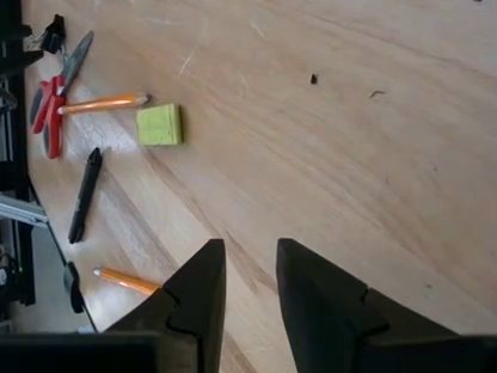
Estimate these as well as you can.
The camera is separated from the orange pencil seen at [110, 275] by 30.5 cm.
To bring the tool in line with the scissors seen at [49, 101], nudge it left.
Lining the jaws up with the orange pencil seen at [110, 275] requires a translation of 9.1 cm to the left and 11.5 cm down.
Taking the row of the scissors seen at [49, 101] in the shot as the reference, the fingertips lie below it.
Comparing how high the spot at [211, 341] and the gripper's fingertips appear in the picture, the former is lower.
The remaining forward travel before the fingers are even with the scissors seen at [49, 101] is 28.5 cm.
